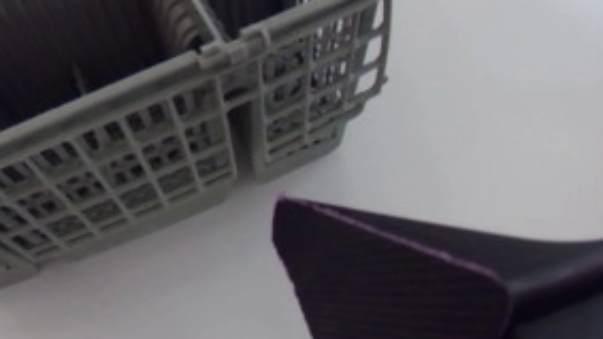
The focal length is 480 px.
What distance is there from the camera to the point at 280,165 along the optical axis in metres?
0.224

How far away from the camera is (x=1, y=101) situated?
0.601 ft

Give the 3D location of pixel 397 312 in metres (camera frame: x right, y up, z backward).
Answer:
(0.016, -0.022, -0.074)

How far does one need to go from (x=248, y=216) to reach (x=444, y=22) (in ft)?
0.545

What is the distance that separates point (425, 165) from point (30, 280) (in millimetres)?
204

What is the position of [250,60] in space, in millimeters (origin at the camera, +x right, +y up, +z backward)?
(-14, 30, -131)

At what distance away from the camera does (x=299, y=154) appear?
22.4 cm

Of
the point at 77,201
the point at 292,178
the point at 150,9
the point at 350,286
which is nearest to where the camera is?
the point at 350,286

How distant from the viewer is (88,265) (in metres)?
0.213

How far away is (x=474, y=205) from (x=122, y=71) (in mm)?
187

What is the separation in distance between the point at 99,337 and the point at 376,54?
20.6 centimetres

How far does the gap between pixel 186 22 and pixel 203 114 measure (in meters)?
0.037

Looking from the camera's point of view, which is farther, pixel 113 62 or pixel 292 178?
pixel 292 178

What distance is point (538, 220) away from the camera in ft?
0.772

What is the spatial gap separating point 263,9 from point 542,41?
0.613 ft

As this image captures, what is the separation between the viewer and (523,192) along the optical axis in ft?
0.791

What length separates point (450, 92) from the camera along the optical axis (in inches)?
10.33

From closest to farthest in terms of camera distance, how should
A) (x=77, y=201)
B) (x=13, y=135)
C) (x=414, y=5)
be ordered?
1. (x=13, y=135)
2. (x=77, y=201)
3. (x=414, y=5)

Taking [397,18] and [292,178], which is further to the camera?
[397,18]

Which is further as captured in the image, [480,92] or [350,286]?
[480,92]

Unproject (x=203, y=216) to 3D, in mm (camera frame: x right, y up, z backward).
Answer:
(-46, -23, -227)

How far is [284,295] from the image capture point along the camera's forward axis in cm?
21.6

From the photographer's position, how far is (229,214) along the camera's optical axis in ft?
0.751
